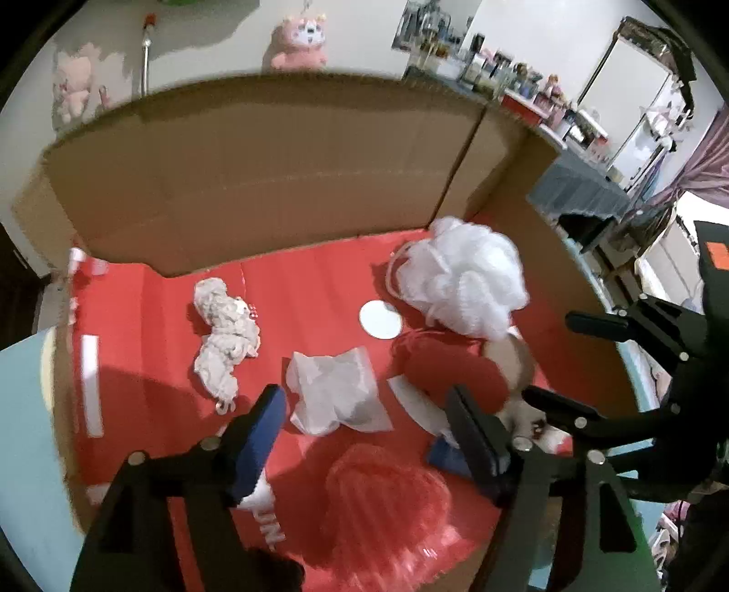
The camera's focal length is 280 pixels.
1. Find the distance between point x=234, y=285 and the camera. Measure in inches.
Its depth is about 7.2 in.
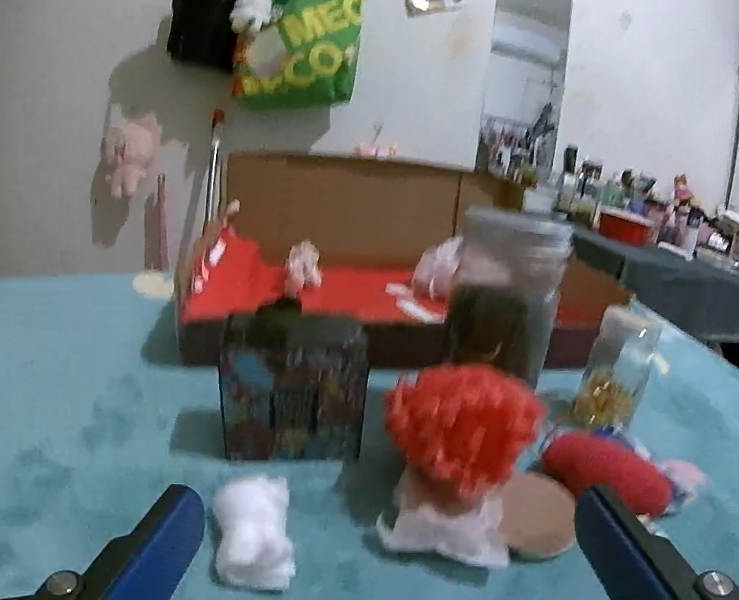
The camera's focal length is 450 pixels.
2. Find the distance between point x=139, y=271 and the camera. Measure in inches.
Its depth is about 52.2 in.
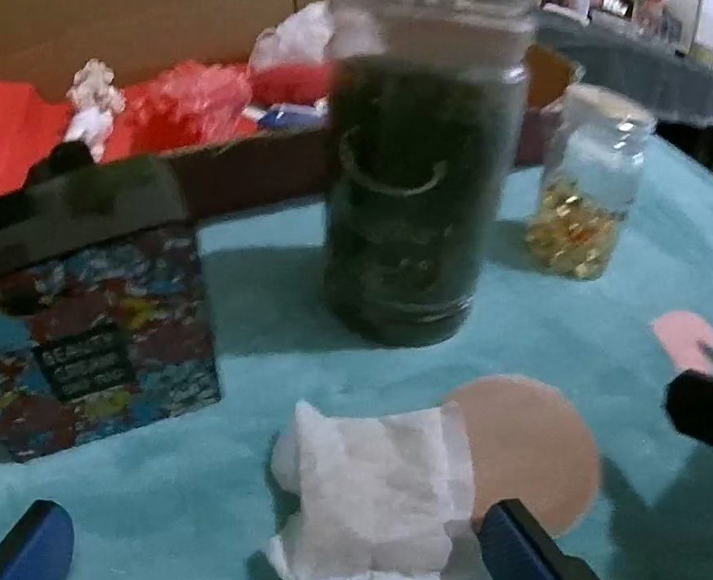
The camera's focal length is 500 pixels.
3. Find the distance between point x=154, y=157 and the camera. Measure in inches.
Its depth is about 4.7 in.
